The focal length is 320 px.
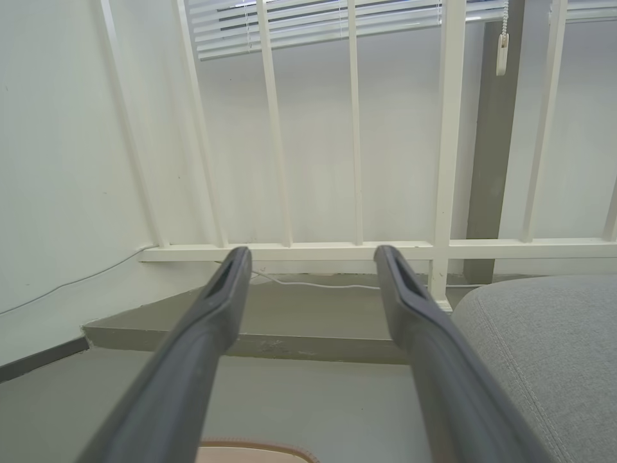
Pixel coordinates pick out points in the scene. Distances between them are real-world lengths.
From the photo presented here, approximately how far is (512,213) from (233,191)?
0.879 metres

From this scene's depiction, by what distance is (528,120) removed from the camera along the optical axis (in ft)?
2.744

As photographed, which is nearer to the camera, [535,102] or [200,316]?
[200,316]

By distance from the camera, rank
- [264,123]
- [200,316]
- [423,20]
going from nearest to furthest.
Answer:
[200,316] → [423,20] → [264,123]

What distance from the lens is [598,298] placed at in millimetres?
384

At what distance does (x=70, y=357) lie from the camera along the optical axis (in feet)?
2.908

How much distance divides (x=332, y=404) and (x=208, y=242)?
0.638m

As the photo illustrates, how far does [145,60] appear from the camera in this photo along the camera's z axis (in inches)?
32.27

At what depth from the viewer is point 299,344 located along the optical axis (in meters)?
0.797

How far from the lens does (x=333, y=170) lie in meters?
1.011

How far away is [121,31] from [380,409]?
108.6 cm

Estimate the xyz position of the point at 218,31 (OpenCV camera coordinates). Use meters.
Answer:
(-0.240, -0.533, 0.819)

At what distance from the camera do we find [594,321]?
352 millimetres

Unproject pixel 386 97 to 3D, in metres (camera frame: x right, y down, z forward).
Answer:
(0.227, -0.388, 0.907)

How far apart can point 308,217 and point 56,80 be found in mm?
776

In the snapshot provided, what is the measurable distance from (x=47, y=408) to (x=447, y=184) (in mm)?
1100

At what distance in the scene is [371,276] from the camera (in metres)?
1.065

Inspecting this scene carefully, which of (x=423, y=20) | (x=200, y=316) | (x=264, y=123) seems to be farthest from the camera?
(x=264, y=123)

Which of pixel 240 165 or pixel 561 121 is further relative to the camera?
pixel 240 165

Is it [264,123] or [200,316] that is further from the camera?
[264,123]

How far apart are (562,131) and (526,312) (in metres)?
0.611

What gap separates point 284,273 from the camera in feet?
3.762

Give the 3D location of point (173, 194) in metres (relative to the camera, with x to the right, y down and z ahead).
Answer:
(-0.414, -0.113, 0.953)
